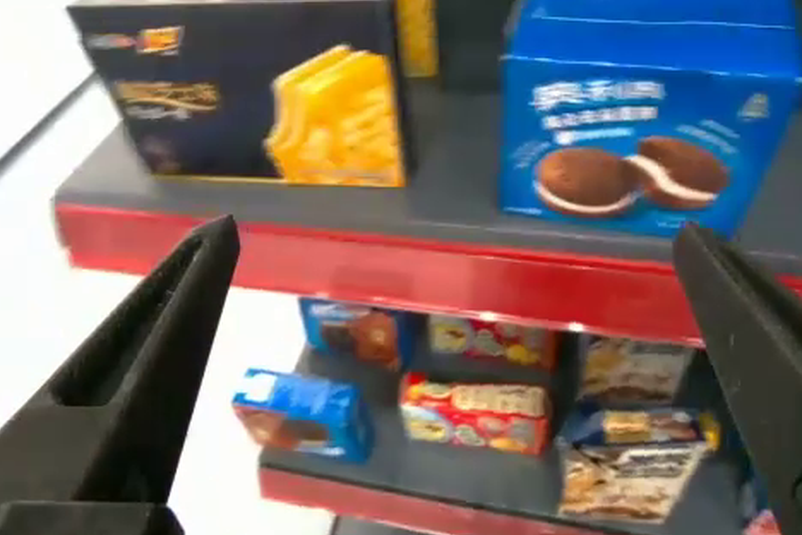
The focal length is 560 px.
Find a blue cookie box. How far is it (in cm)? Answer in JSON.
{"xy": [652, 100], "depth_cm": 22.2}
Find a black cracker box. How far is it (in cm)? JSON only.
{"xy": [257, 91], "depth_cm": 27.9}
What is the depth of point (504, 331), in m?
0.65
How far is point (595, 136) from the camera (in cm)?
24.1
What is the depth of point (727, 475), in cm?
58.3
